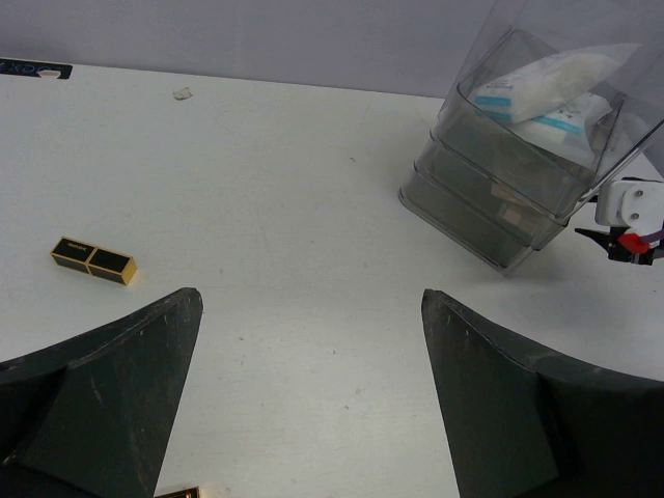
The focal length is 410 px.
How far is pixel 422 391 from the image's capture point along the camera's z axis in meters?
0.412

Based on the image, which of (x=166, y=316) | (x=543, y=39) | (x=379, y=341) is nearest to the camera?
(x=166, y=316)

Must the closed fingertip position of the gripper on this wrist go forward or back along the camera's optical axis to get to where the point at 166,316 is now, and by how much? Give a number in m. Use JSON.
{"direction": "back", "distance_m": 0.029}

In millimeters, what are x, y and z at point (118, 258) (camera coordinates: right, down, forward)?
(-204, 6, 403)

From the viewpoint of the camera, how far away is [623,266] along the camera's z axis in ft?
1.881

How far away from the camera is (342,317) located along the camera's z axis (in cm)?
44.1

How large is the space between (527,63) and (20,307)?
64.1 centimetres

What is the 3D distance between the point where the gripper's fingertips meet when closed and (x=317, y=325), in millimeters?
287

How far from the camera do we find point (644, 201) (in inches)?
13.78

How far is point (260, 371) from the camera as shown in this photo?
391 mm

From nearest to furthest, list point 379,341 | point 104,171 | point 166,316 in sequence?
1. point 166,316
2. point 379,341
3. point 104,171

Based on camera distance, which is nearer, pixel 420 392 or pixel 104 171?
pixel 420 392

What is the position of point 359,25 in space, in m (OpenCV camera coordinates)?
(0.052, -0.335, 0.595)

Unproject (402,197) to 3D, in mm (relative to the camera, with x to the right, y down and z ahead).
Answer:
(107, -76, 560)

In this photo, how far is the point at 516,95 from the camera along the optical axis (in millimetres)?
444

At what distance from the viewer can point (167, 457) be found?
33.6cm

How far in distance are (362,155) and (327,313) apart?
0.265 m

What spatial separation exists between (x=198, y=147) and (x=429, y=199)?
12.34 inches

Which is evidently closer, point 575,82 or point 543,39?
point 575,82

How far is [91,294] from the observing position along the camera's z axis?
1.314ft

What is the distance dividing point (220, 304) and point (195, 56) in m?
0.399

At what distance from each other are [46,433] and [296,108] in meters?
0.612

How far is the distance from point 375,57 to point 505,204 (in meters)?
0.324

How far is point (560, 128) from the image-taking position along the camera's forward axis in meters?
0.438

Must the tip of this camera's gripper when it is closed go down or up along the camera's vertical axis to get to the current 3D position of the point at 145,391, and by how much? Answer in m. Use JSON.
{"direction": "down", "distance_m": 0.020}

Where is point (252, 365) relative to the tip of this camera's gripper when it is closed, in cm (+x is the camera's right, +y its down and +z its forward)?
(-6.4, 9.2, 24.3)

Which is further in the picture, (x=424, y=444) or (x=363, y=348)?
(x=363, y=348)
